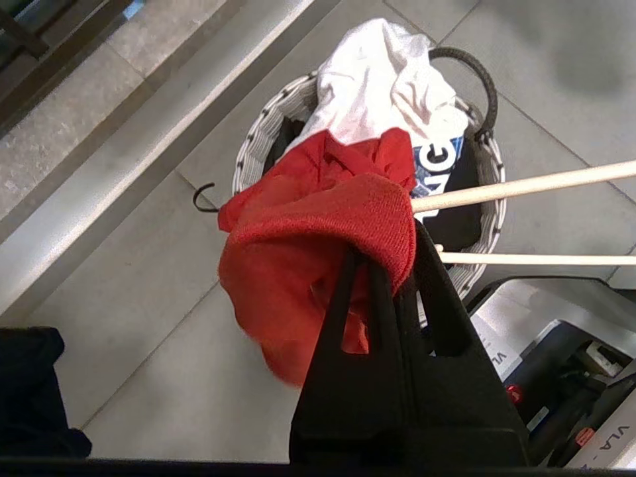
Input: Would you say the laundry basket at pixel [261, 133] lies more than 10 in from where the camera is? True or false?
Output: true
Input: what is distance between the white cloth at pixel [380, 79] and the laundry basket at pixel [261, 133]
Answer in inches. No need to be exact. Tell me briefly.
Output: I'd say 7 in.
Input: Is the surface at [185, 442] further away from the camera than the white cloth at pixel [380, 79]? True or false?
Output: true
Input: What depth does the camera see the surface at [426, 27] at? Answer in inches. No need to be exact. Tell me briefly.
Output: 39 in from the camera.
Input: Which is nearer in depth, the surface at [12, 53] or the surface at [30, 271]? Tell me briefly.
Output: The surface at [12, 53] is nearer the lens.
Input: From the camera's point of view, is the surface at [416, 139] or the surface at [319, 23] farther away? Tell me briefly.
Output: The surface at [319, 23] is further.
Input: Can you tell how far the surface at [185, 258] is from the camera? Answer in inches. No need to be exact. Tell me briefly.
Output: 37 in, roughly.
